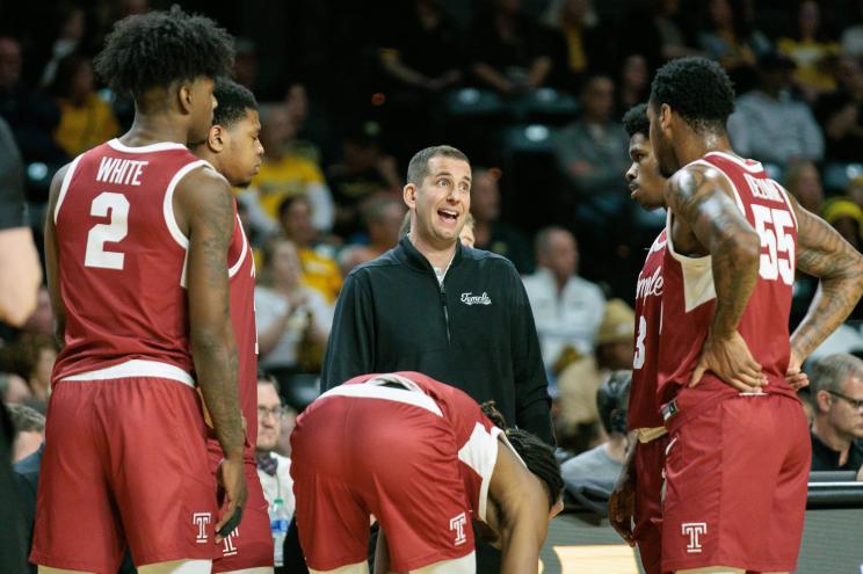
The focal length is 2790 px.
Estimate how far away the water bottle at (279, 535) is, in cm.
1256.2
